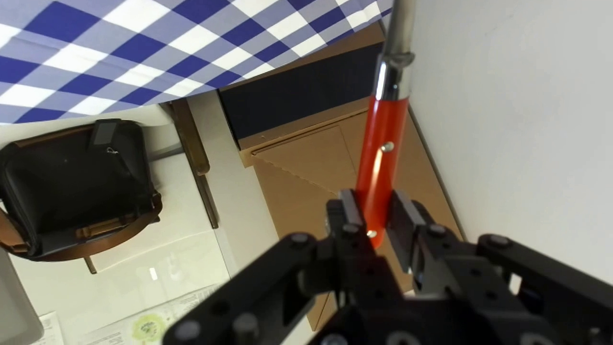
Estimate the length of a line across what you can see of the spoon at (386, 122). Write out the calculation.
Physical size ≈ 1.4 cm
Endpoints: (367, 119), (404, 125)
Size in pixels = sqrt((404 - 367)^2 + (125 - 119)^2) = 37 px
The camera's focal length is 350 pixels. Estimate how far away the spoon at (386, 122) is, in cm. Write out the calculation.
Depth = focal length * physical size / size in pixels = 350 * 1.4 / 37 = 13.2 cm
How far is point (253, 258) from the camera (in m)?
1.321
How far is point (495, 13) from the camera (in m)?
0.689
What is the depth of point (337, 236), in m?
0.126
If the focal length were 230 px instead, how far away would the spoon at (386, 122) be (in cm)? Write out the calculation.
Depth = focal length * physical size / size in pixels = 230 * 1.4 / 37 = 8.7 cm
